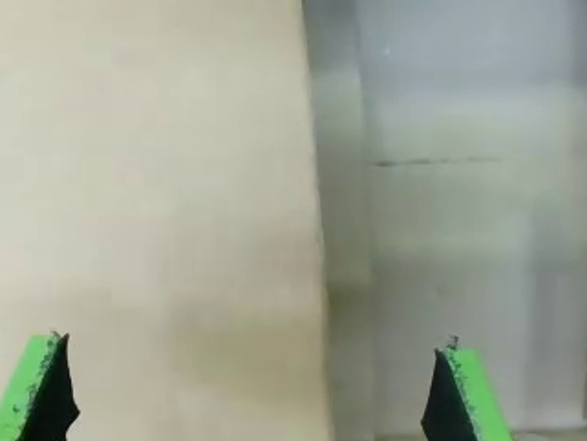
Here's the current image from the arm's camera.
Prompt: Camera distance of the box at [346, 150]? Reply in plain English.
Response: It's roughly 26.1 centimetres from the lens.

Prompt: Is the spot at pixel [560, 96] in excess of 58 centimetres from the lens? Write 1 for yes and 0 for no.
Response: 0

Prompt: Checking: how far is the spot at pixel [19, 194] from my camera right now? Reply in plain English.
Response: Looks like 17.2 centimetres.

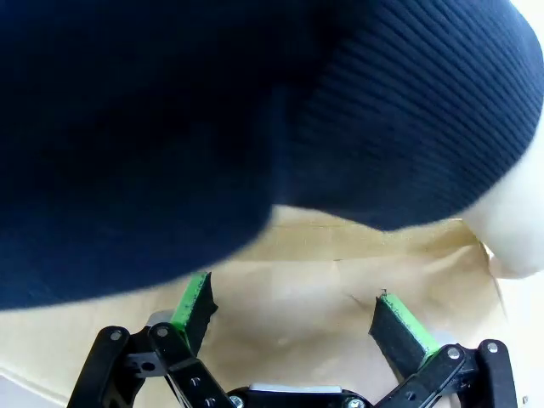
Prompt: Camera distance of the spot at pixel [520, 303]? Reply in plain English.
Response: It's roughly 22.5 centimetres from the lens.

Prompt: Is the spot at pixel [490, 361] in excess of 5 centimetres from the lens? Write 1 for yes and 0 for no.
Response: 1

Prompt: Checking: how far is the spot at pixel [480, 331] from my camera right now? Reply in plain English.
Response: Looks like 21.5 centimetres.

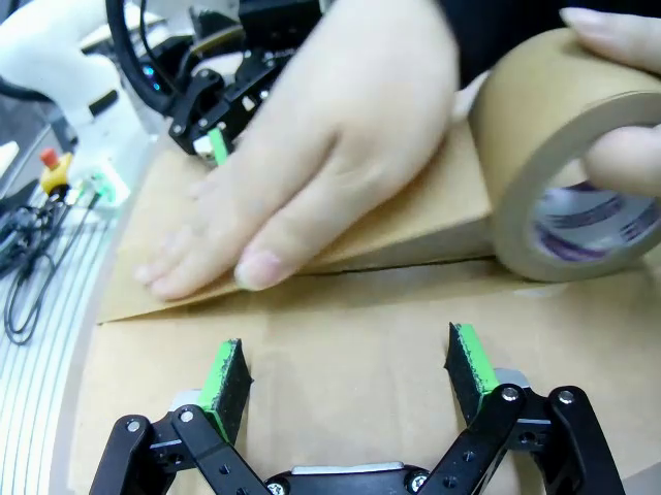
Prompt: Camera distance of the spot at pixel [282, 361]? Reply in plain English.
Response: It's roughly 15.9 centimetres from the lens.

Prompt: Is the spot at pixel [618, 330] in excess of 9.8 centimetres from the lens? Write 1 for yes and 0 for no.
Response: 1

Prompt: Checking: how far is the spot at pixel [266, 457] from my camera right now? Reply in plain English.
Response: Looks like 13.0 centimetres.

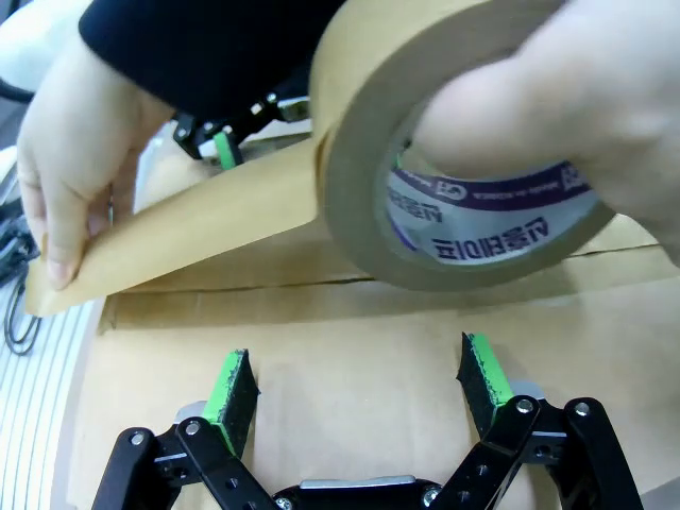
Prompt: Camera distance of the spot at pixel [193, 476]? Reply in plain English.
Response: It's roughly 9.6 centimetres from the lens.

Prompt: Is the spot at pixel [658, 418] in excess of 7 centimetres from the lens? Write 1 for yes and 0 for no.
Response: 1

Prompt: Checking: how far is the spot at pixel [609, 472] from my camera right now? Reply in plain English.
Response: Looks like 7.2 centimetres.

